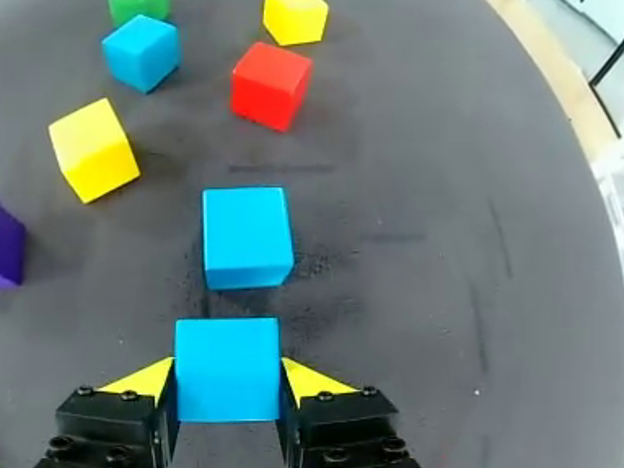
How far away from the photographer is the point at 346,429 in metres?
0.07

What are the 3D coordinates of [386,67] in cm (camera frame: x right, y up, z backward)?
(5.5, 11.1, -21.2)

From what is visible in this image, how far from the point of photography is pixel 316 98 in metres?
0.18

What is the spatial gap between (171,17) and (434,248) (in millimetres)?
225

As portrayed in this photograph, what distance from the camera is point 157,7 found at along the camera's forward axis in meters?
0.18

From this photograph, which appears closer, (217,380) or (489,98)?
(217,380)

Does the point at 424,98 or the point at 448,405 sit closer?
the point at 448,405

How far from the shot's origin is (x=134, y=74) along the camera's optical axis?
15.1 cm

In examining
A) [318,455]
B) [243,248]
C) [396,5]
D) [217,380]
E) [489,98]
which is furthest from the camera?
[396,5]

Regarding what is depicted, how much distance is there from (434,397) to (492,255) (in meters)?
0.08

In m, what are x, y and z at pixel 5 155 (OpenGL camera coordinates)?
(-0.165, 0.045, -0.130)

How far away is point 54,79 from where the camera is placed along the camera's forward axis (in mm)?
155

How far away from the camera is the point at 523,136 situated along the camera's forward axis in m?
0.23

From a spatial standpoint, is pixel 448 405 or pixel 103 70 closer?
pixel 448 405

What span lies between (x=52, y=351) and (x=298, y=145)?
0.492ft

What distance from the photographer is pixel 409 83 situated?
0.21m

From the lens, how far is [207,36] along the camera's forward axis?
0.19 m

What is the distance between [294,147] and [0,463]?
0.21 meters

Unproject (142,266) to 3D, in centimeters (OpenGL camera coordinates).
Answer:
(-7.0, -1.4, -13.0)

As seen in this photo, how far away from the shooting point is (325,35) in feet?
0.70

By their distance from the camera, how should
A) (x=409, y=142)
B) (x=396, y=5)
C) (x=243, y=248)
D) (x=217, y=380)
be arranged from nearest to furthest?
(x=217, y=380)
(x=243, y=248)
(x=409, y=142)
(x=396, y=5)

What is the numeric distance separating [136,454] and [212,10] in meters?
0.26

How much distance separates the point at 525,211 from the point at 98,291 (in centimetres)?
24.3
